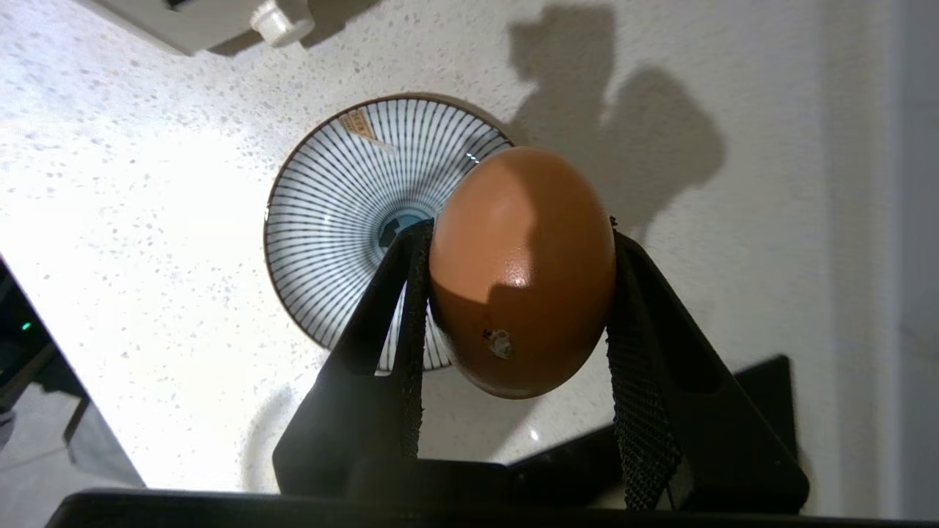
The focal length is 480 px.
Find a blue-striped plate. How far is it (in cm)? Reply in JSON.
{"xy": [345, 213], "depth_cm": 28.8}
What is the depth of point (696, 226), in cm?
34.0
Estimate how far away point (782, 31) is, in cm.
31.3
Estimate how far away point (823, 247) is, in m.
0.365
